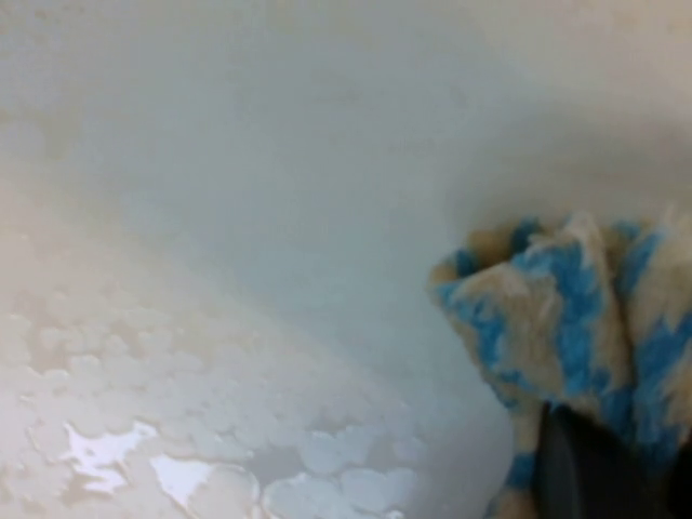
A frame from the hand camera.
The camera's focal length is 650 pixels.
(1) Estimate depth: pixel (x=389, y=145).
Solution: roughly 13.1 cm
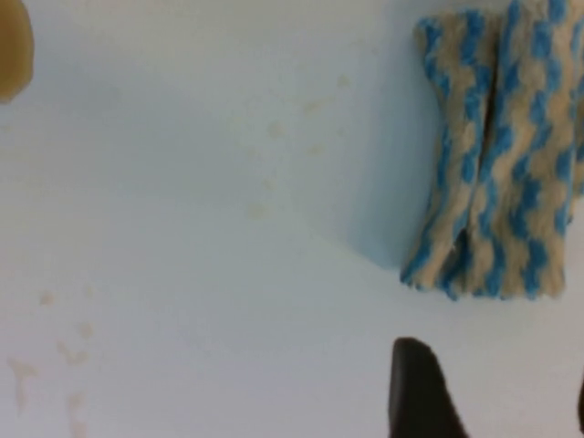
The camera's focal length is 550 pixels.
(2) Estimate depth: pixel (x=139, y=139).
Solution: roughly 24.1 cm
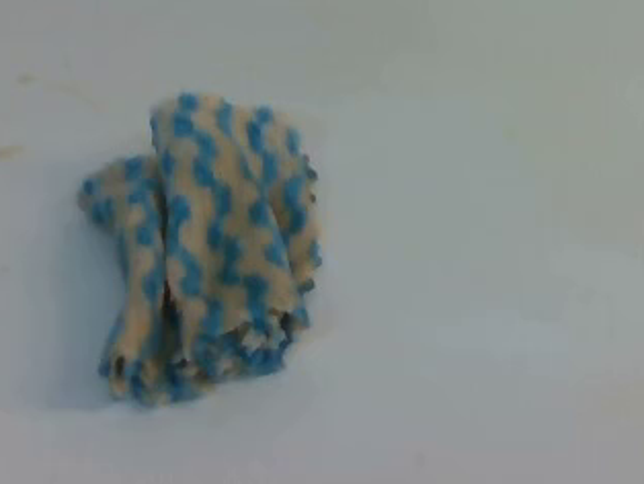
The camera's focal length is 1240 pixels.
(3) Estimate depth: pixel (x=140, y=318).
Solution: roughly 37.9 cm
